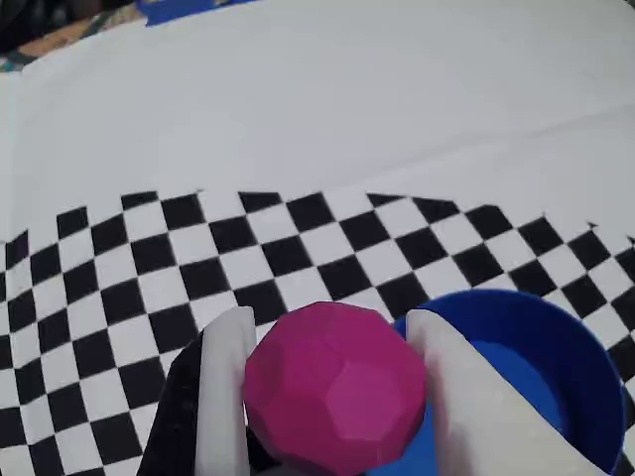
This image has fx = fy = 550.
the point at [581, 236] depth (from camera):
10 in.
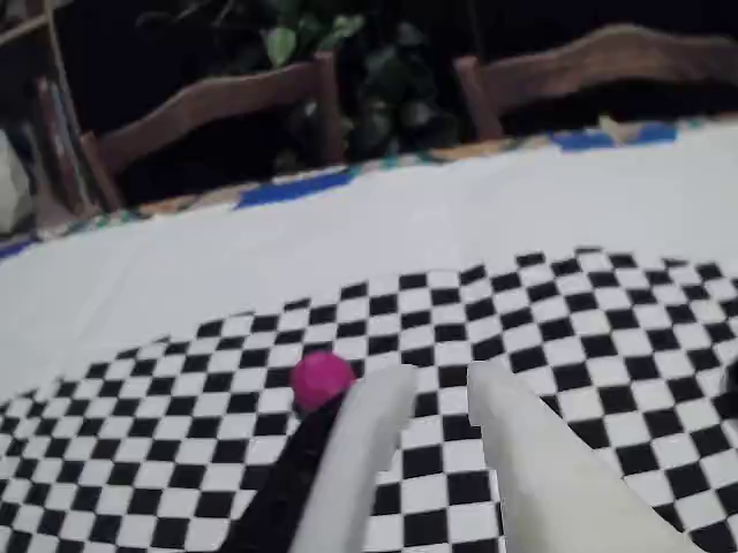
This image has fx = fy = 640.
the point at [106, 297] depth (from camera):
19 in.
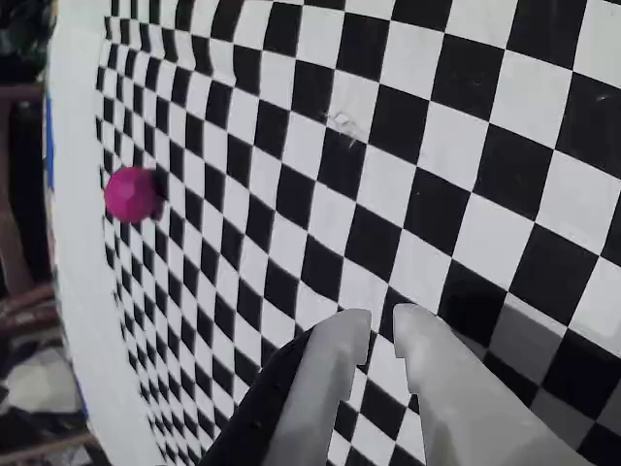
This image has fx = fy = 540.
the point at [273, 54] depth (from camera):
7 in.
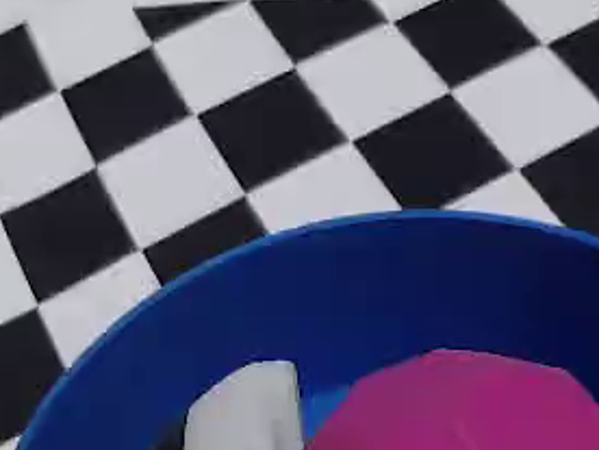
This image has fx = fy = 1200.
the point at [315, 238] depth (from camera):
6 in.
